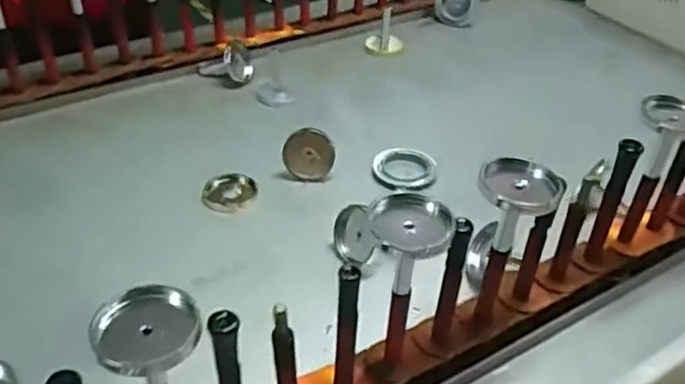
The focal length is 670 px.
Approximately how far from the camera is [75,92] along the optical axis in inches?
39.32

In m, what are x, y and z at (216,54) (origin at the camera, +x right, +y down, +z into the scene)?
(-0.202, -0.220, 1.070)

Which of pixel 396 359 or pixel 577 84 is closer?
pixel 396 359

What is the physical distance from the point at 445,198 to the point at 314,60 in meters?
0.368

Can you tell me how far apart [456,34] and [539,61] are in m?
0.167

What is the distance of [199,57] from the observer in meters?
1.061

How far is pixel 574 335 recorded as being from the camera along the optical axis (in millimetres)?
649

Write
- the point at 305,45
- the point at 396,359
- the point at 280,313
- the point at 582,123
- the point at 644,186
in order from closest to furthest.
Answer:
the point at 280,313 < the point at 396,359 < the point at 644,186 < the point at 582,123 < the point at 305,45

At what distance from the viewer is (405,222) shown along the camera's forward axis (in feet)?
1.608

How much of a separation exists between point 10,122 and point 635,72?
0.960 meters

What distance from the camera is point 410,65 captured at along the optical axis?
1092 mm

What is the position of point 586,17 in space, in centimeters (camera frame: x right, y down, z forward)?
(44.3, -31.7, 121.1)

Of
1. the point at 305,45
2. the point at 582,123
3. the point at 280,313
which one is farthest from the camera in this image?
the point at 305,45

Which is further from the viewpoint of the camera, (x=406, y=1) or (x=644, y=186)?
(x=406, y=1)

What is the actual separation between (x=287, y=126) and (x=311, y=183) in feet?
0.473

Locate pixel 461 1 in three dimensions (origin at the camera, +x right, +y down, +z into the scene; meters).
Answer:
(0.210, -0.337, 1.177)

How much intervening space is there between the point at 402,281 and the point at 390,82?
0.583m

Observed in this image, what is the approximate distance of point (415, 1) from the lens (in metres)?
1.216

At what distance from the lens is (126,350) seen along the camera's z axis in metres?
0.400

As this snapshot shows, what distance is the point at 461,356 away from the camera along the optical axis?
603 mm

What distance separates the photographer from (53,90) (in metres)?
0.980

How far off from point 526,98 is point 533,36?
0.204 metres

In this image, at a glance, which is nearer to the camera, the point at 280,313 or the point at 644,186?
the point at 280,313
